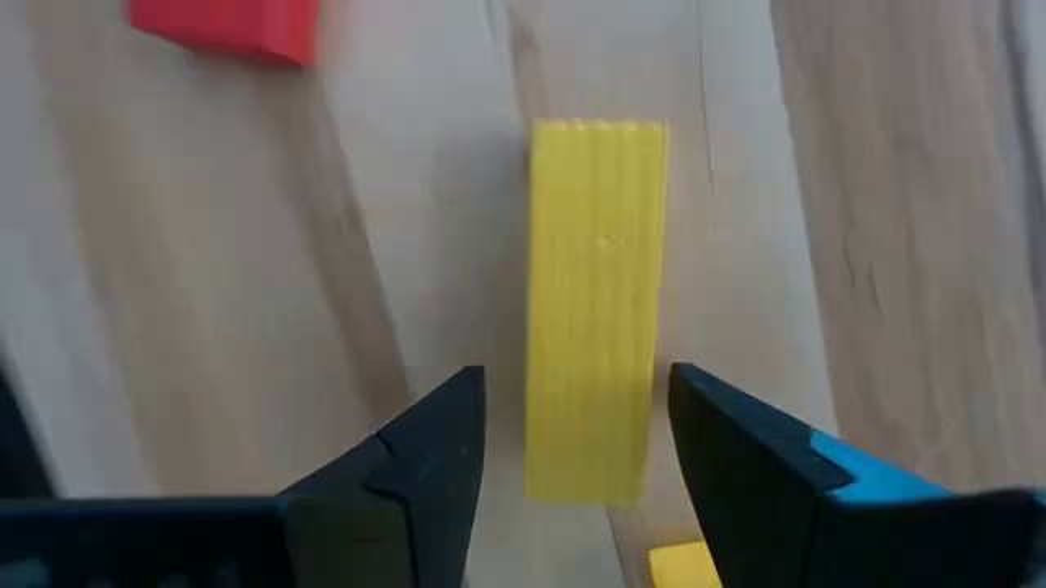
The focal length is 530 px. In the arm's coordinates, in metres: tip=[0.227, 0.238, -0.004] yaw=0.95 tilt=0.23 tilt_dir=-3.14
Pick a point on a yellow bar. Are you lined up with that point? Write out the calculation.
Yellow bar: at (597, 294)
Spot straight below the gripper: (583, 385)
Offset right in the picture ~ 0.002 m
Offset up in the picture ~ 0.021 m
Picture right, in the arm's axes = (cos(yaw), sin(yaw)) = (cos(0.95), sin(0.95)) = (0.582, 0.813)
Picture up, in the arm's axes = (-sin(yaw), cos(yaw)) = (-0.813, 0.582)
Move = offset right * picture right + offset up * picture up = 0.002 * (0.582, 0.813) + 0.021 * (-0.813, 0.582) = (-0.016, 0.014) m
Goal = tip + move = (0.227, 0.238) + (-0.016, 0.014) = (0.211, 0.252) m
Length of the move = sqrt((-0.016)**2 + 0.014**2) = 0.021 m
Lined up (within 0.02 m)? 0.021 >= 0.02, so no
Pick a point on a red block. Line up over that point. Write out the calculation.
Red block: at (223, 31)
Spot straight below the gripper: (583, 385)
Offset right in the picture ~ -0.065 m
Offset up in the picture ~ 0.068 m
Picture right, in the arm's axes = (cos(yaw), sin(yaw)) = (cos(0.95), sin(0.95)) = (0.582, 0.813)
Picture up, in the arm's axes = (-sin(yaw), cos(yaw)) = (-0.813, 0.582)
Move = offset right * picture right + offset up * picture up = -0.065 * (0.582, 0.813) + 0.068 * (-0.813, 0.582) = (-0.093, -0.013) m
Goal = tip + move = (0.227, 0.238) + (-0.093, -0.013) = (0.134, 0.225) m
Length of the move = sqrt((-0.093)**2 + (-0.013)**2) = 0.094 m
Already lined up (within 0.02 m)? 0.094 >= 0.02, so no
